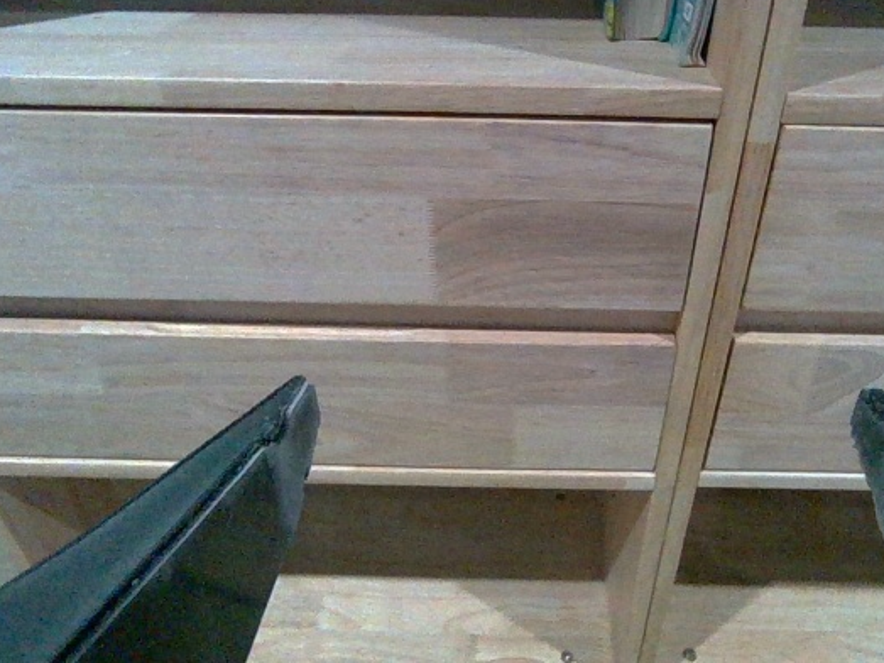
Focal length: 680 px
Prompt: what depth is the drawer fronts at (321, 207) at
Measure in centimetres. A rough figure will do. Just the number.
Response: 41

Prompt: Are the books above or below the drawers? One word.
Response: Above

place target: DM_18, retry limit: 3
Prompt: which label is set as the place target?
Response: DM_18

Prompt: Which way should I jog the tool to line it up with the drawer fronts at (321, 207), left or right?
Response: left

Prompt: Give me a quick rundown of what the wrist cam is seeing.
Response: The camera faces a pale wooden cabinet with wide, handle-less drawers, open space below them and a shelf above. A few books are partly visible at the top right. Two dark gripper fingers reach in from the lower left and the right edge.

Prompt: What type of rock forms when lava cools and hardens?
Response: Igneous rock

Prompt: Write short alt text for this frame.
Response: Dark gripper fingers in front of a light wood cabinet with closed drawers.

